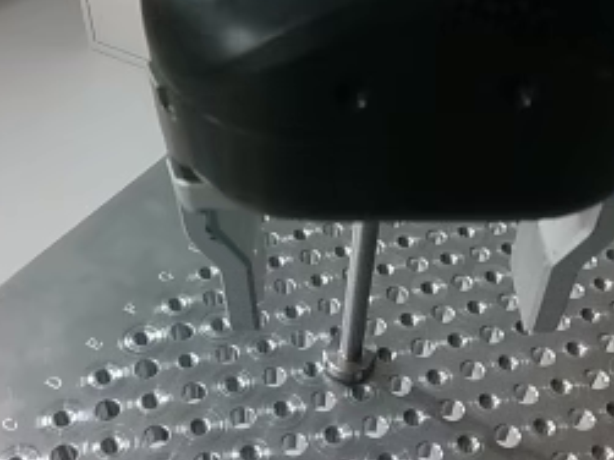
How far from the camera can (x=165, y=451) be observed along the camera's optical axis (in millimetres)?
240

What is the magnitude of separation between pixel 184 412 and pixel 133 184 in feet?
0.41

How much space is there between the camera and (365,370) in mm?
263

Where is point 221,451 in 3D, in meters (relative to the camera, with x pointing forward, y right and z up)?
(0.240, -0.028, -0.072)

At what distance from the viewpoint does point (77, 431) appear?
0.801ft

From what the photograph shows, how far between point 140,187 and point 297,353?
4.61 inches

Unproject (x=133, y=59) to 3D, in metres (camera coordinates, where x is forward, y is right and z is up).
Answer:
(1.756, -0.399, 0.391)

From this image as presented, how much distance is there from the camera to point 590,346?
28.0cm

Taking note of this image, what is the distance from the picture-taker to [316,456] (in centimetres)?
24.1

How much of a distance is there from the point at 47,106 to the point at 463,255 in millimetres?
1477

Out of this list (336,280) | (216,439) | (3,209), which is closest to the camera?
(216,439)

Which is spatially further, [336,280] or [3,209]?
[3,209]

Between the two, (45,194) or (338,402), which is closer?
(338,402)

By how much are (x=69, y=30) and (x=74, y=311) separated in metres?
1.73

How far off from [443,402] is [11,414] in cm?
14.6

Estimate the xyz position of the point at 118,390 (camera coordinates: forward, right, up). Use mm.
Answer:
(257, -65, -55)

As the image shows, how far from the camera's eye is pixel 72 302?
286 millimetres

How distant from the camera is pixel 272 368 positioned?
267 millimetres

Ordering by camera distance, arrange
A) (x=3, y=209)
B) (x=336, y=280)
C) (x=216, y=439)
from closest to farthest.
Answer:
(x=216, y=439) → (x=336, y=280) → (x=3, y=209)

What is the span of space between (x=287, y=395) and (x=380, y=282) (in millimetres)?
67

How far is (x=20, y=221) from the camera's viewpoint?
53.42 inches

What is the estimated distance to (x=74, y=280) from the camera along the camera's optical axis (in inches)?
11.62

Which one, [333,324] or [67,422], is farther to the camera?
[333,324]
